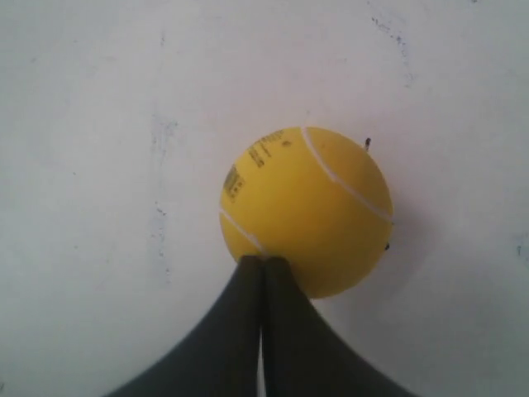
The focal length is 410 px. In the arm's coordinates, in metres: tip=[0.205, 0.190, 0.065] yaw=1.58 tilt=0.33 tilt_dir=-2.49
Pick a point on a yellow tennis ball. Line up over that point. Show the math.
Yellow tennis ball: at (306, 198)
Spot straight below the gripper: (287, 241)
Offset right in the picture ≈ 0.012 m
Offset up in the picture ≈ 0.027 m
Picture right, in the arm's axes = (cos(yaw), sin(yaw)) = (cos(1.58), sin(1.58)) = (-0.009, 1.000)
Picture up, in the arm's axes = (-sin(yaw), cos(yaw)) = (-1.000, -0.009)
Move = offset right × picture right + offset up × picture up = 0.012 × (-0.009, 1.000) + 0.027 × (-1.000, -0.009) = (-0.027, 0.012) m
Target = tip + move = (0.205, 0.190) + (-0.027, 0.012) = (0.178, 0.202) m
Distance to move = √((-0.027)² + 0.012²) = 0.030 m
Lined up before moving (within 0.02 m)? 0.030 ≥ 0.02, so no
